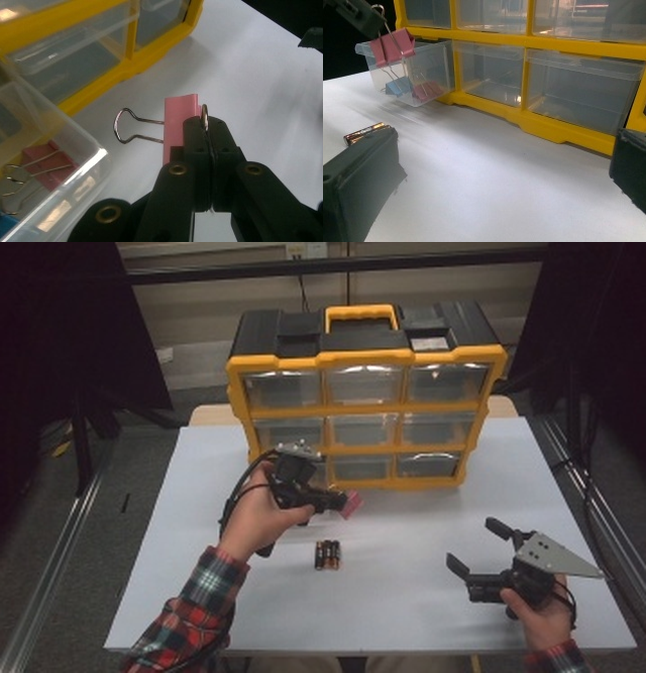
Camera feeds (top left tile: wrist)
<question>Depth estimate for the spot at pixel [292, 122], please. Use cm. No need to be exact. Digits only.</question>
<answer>30</answer>
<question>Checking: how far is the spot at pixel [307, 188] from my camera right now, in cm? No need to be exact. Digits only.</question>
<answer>26</answer>
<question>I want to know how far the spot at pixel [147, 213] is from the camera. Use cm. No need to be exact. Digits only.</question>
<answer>5</answer>
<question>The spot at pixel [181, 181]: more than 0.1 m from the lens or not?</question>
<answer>No.</answer>
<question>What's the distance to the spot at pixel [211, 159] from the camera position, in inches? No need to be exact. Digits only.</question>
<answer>3</answer>
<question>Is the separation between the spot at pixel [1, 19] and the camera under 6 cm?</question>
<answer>No.</answer>
